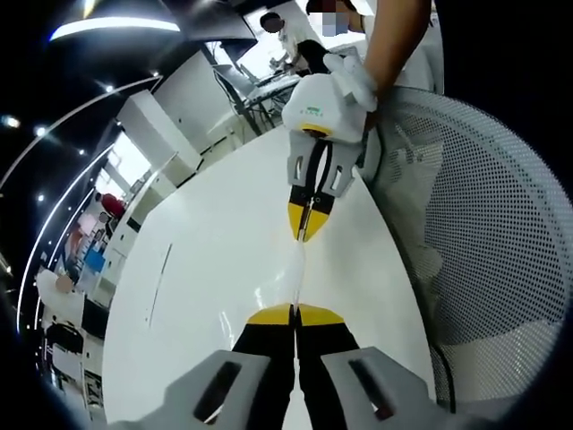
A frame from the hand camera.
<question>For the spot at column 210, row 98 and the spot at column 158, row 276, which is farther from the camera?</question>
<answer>The spot at column 210, row 98</answer>
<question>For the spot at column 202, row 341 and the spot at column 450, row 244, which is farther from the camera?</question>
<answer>The spot at column 202, row 341</answer>
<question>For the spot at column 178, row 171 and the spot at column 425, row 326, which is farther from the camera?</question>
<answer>The spot at column 178, row 171</answer>
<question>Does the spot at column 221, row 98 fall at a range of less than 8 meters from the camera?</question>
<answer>Yes</answer>
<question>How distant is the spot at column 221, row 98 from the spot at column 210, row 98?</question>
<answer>0.265 meters</answer>
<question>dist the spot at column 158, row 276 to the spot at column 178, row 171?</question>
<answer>3.956 meters</answer>
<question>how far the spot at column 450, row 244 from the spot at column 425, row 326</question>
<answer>0.099 meters</answer>
